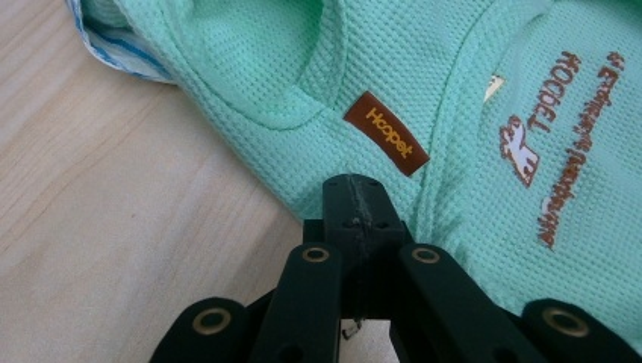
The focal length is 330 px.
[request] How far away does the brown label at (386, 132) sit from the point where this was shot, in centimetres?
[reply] 9.7 cm.
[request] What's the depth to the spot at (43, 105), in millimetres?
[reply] Approximately 115 mm.
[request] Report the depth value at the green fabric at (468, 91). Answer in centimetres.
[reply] I'd estimate 10.4 cm.
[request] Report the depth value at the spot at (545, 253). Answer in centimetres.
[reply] Estimated at 9.8 cm.
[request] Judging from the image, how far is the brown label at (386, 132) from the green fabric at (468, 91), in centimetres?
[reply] The distance is about 3.2 cm.
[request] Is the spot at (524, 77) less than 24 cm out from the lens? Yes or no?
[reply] Yes
